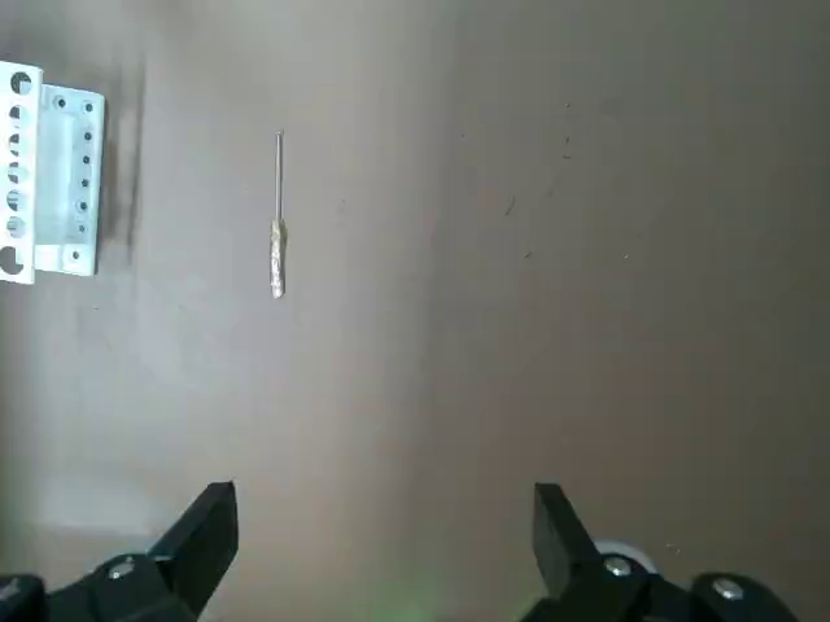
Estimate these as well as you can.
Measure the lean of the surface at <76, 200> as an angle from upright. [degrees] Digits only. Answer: 61
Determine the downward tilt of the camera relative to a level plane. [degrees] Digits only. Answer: 81
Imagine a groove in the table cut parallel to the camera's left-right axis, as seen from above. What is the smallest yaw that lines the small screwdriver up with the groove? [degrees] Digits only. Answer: 88
